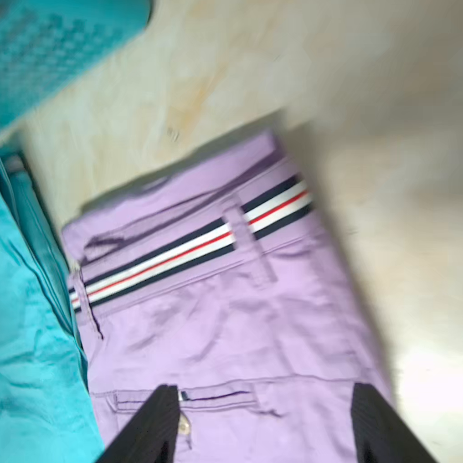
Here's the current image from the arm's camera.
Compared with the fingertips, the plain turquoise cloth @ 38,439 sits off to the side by 0.21 m to the left.
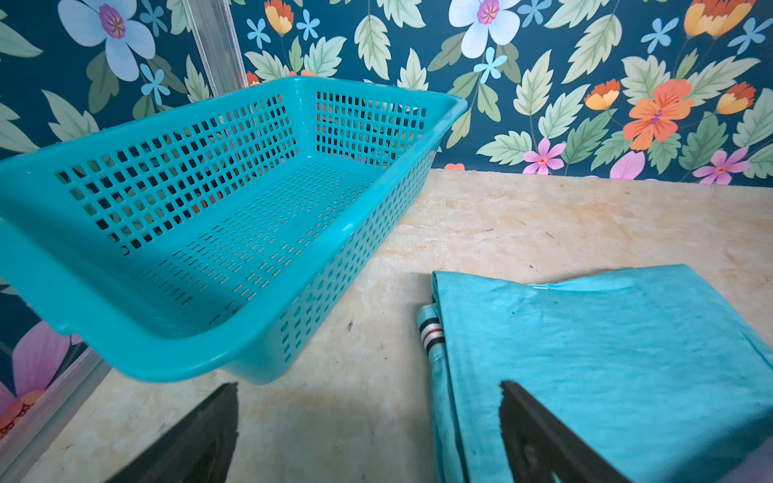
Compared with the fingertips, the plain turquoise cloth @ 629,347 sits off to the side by 0.17 m to the right.
